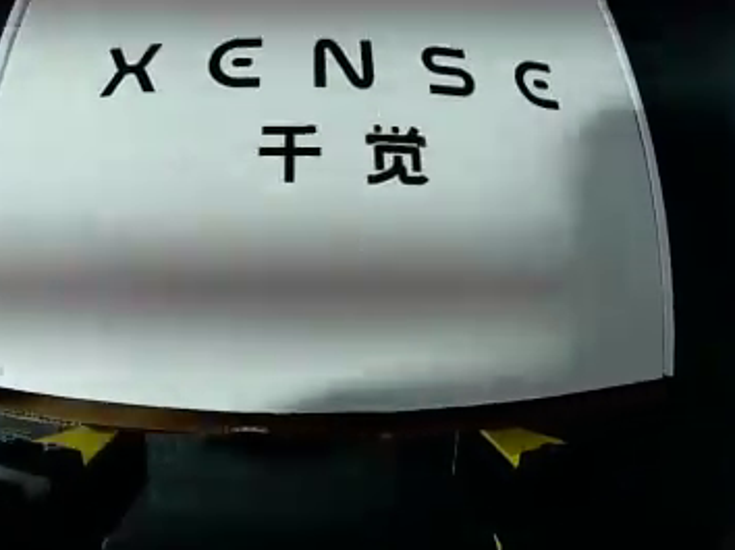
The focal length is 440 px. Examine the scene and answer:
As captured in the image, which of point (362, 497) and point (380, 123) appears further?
point (362, 497)

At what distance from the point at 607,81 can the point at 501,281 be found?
0.228 feet

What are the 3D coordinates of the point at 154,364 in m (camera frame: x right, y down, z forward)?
(-0.040, 0.017, 0.075)

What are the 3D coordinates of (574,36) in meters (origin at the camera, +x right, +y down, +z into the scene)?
(0.061, -0.066, 0.102)

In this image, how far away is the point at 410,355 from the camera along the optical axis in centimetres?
8.4

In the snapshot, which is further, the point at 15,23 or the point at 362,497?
the point at 362,497

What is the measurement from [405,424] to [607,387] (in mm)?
50

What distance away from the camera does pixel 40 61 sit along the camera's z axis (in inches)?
2.95

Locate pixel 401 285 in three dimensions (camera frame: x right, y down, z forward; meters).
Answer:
(0.007, 0.002, 0.085)

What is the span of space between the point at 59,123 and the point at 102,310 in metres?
0.044

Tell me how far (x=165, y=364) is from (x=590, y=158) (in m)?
0.107

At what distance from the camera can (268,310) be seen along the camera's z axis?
80 millimetres

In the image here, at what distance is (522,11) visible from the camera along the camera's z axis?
9.9 centimetres

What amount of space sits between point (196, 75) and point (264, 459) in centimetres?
10.7

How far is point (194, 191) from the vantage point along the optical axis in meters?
0.079

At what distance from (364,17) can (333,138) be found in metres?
0.034

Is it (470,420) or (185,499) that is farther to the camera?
(185,499)

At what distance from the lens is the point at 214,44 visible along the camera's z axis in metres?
0.083

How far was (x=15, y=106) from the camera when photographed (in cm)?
7.3

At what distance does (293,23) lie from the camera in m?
0.087

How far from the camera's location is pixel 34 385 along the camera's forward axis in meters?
0.069
